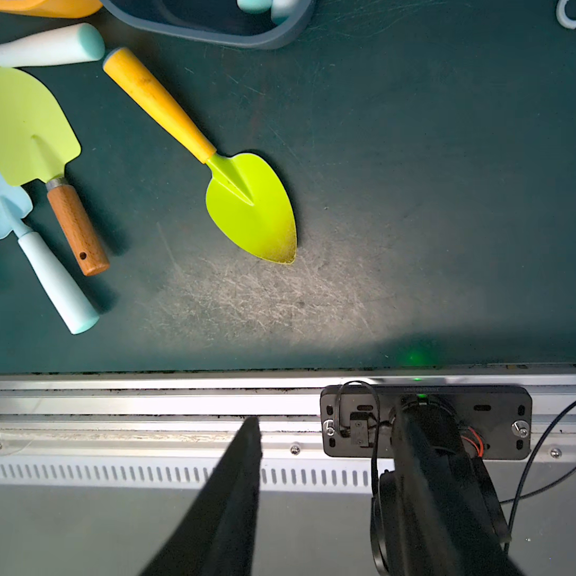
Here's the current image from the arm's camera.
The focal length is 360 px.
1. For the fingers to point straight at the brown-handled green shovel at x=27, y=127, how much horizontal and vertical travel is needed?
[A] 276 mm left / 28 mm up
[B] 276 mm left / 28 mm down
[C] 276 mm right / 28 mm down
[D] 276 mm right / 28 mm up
A
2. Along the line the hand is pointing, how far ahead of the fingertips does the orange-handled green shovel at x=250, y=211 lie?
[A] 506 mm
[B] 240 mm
B
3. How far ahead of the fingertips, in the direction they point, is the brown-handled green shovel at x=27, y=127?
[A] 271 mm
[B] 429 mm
A
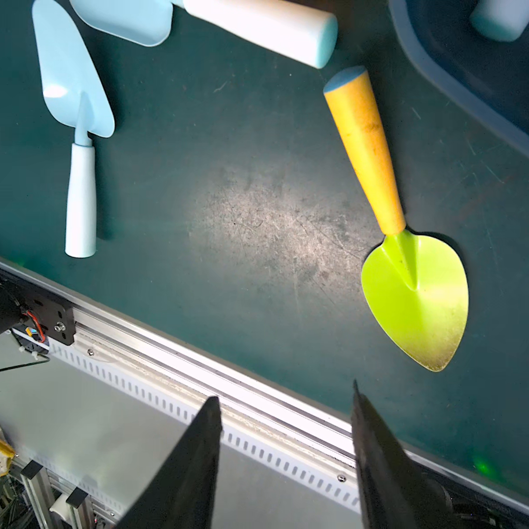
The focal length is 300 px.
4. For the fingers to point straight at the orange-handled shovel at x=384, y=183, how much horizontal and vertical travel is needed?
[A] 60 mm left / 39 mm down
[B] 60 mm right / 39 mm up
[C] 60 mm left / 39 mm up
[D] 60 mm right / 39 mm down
B
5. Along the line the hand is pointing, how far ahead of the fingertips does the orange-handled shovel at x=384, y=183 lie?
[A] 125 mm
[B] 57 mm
A
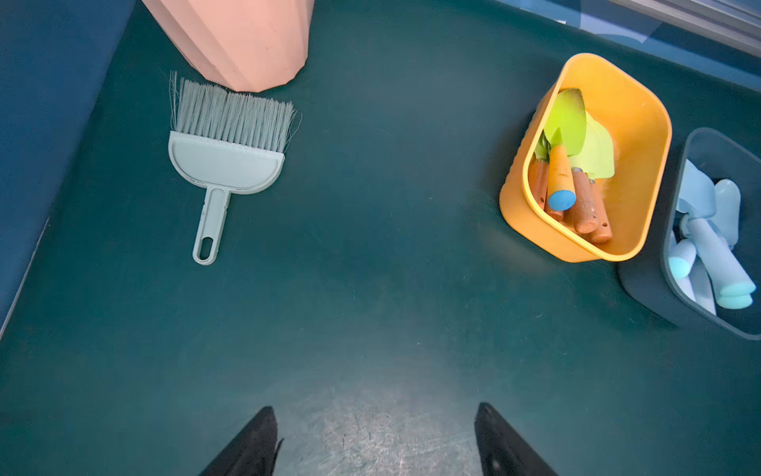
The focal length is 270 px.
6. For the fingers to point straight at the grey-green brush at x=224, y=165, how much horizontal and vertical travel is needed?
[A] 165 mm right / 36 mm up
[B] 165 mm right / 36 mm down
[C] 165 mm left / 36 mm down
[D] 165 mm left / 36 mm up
D
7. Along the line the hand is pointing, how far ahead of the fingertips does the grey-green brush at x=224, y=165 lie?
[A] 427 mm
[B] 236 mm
B
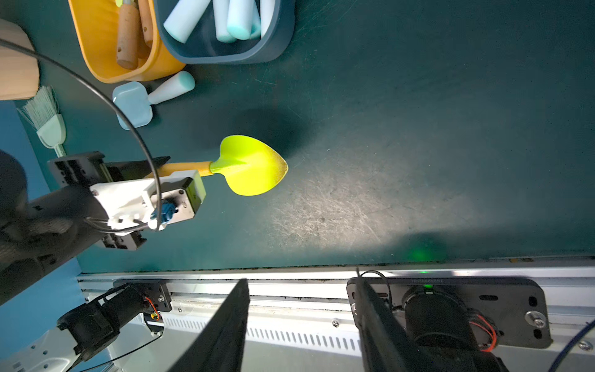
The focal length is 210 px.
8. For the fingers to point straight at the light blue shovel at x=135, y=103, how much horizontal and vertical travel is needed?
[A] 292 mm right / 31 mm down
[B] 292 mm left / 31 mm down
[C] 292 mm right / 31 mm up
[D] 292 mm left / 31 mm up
D
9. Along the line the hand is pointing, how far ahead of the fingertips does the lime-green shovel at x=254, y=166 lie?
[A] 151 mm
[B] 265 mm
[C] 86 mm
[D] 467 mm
A
